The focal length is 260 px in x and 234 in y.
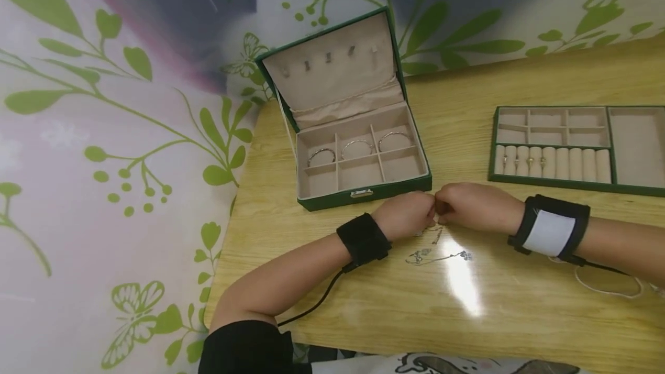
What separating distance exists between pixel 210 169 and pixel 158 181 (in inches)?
4.25

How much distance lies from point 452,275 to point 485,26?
17.77 inches

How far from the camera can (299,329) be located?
0.411 m

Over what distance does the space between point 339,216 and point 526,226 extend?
0.279 metres

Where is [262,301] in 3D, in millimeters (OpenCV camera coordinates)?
(-82, 149, 308)

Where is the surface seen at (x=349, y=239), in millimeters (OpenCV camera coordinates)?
(21, 74, 332)

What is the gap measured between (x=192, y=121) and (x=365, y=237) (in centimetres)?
39.0

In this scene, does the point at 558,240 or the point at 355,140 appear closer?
the point at 558,240

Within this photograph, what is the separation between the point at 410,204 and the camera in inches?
14.43

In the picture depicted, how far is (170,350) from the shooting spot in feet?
1.327

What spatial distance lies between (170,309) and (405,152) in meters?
0.486

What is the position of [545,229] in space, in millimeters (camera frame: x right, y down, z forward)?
(228, 50, 283)

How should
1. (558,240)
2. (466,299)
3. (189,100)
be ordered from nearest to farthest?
(558,240) → (466,299) → (189,100)

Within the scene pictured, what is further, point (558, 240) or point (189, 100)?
point (189, 100)

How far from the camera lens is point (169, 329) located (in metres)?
0.407

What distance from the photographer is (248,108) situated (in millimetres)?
641

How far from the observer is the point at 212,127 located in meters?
0.523

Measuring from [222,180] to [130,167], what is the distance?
177 millimetres

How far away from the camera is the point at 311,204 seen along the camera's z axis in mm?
496

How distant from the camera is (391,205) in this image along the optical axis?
0.370m

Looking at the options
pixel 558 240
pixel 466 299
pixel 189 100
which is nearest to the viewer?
pixel 558 240

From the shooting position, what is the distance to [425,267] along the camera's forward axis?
1.319 feet
